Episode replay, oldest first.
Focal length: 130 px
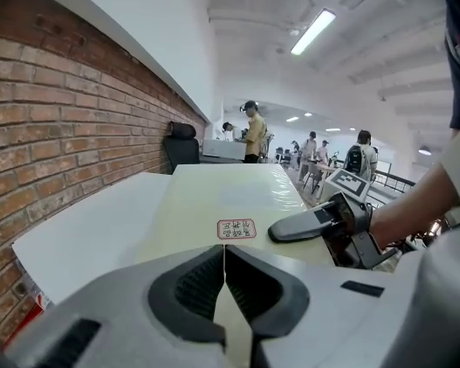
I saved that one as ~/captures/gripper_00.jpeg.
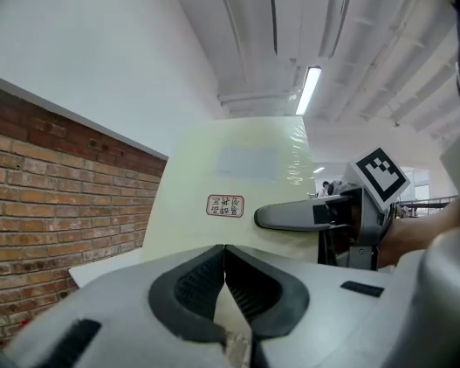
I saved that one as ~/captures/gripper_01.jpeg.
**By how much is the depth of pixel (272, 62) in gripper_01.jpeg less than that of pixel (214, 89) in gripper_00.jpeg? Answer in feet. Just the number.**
3.4

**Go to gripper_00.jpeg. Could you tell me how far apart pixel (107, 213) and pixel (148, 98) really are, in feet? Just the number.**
2.6

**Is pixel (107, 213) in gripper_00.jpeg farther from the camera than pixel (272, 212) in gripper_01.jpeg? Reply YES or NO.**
YES

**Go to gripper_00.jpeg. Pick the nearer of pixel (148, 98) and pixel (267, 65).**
pixel (148, 98)

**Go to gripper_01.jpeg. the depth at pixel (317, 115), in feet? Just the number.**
9.4

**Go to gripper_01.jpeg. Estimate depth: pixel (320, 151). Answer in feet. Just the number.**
10.6

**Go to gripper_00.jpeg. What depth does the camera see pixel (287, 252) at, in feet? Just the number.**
0.4

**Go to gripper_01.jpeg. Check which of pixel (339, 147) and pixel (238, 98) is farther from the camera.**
pixel (339, 147)

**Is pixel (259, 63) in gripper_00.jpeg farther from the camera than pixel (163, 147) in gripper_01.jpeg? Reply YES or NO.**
YES

